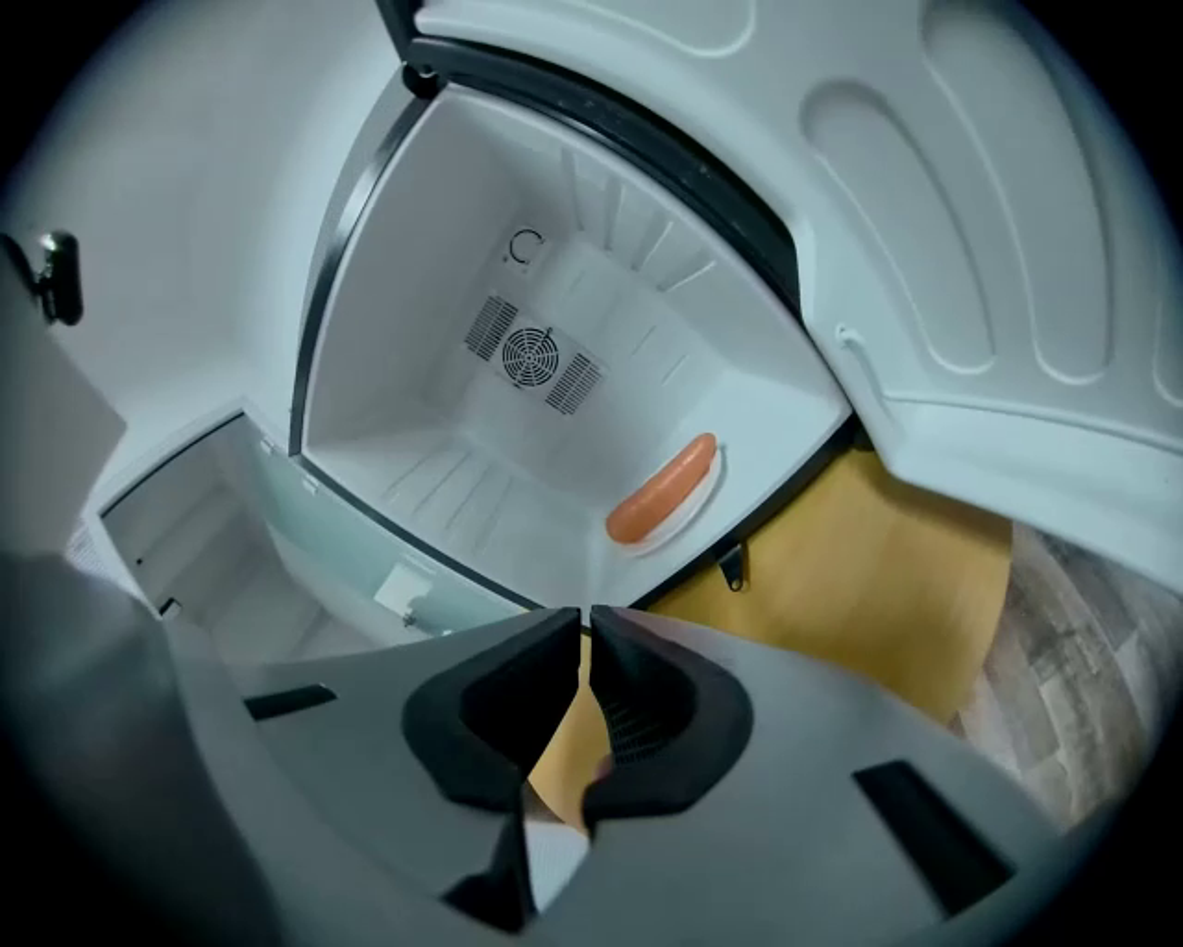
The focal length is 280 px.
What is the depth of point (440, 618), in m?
1.394
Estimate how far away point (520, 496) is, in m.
0.421
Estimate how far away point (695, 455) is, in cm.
29.3
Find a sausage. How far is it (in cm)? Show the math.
Pixel: (671, 485)
Edges: (611, 538), (716, 447)
Apparent size = √((716 - 611)² + (538 - 447)²) = 139 px
True size ≈ 16.4 cm
Depth = focal length · true size / apparent size = 280 · 16.4 / 139 = 33.0 cm
